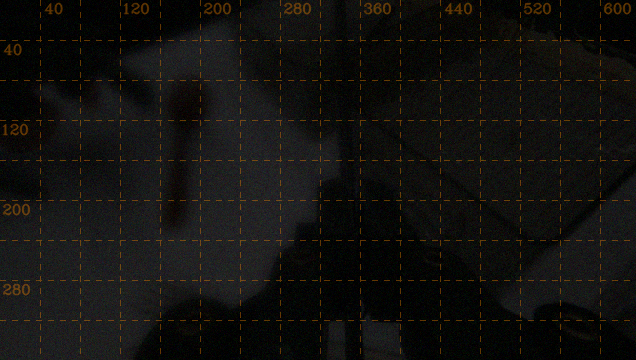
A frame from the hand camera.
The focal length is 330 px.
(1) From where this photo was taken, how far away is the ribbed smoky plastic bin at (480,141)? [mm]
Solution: 272 mm
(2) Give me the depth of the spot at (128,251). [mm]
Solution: 243 mm
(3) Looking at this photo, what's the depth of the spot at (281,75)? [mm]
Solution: 299 mm
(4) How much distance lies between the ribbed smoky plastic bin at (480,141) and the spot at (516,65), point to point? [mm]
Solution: 126 mm
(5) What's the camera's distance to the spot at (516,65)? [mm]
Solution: 334 mm
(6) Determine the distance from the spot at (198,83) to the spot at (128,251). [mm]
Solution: 184 mm
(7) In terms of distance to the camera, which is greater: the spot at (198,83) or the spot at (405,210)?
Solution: the spot at (198,83)
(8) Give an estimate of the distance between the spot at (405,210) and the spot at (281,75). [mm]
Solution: 170 mm
